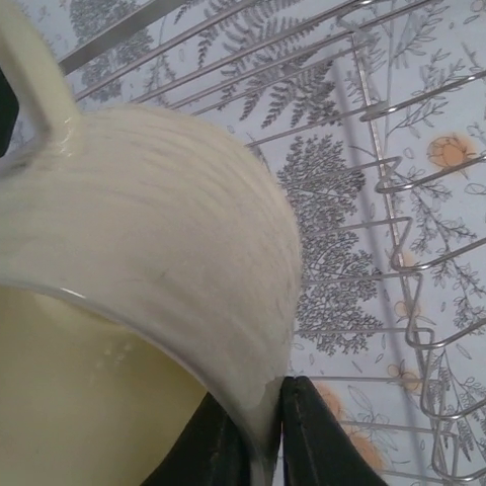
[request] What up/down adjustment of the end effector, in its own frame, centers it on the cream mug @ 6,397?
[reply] down 2.1cm
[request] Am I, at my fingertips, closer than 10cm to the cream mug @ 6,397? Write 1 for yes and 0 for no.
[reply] 1
